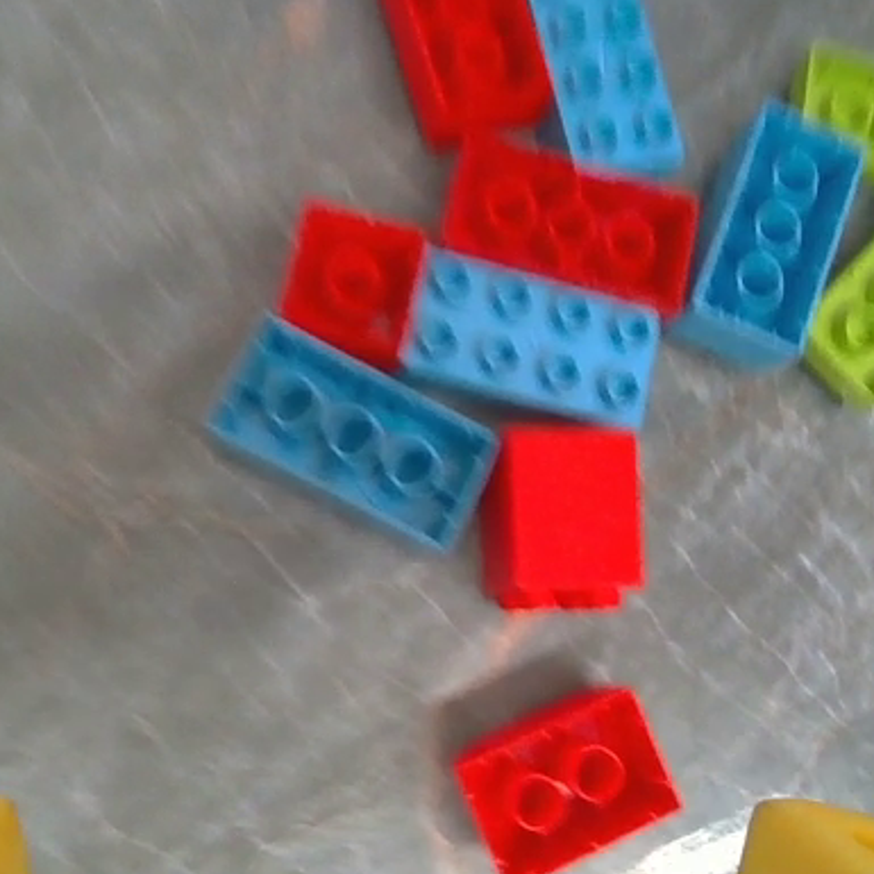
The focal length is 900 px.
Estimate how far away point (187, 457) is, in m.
0.231
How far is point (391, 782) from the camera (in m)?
0.227
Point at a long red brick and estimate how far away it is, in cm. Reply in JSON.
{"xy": [459, 44], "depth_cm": 23.2}
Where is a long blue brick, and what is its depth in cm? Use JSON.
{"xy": [607, 53], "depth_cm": 24.0}
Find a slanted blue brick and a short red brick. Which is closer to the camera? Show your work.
Slanted blue brick: pixel (772, 232), depth ≈ 24.2 cm
Short red brick: pixel (566, 788), depth ≈ 21.3 cm
Compare the depths: 21.3 < 24.2
Closer to the camera: short red brick
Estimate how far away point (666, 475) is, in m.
0.247
